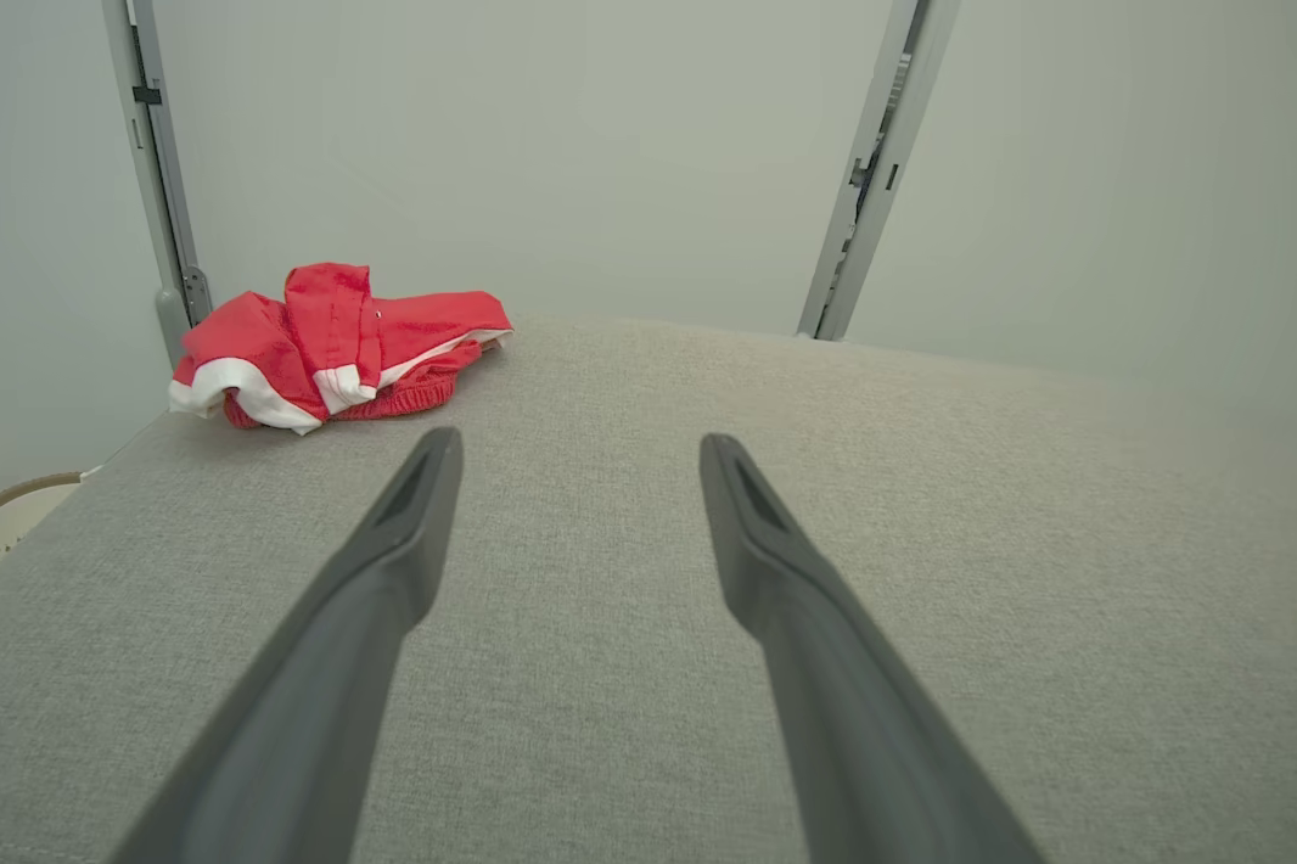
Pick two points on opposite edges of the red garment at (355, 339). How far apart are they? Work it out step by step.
Real span ≈ 20.9 cm
Edge pixels: (174, 375), (502, 311)
Apparent span = sqrt((502 - 174)^2 + (375 - 311)^2) = 334 px
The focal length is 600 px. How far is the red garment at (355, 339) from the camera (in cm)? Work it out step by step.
Distance = focal length * real span / apparent span = 600 * 20.9 / 334 = 37.5 cm
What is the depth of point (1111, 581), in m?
0.300
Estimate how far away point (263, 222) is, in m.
0.928
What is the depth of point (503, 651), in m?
0.247
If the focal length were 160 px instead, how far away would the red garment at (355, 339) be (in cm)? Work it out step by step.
Distance = focal length * real span / apparent span = 160 * 20.9 / 334 = 10.0 cm
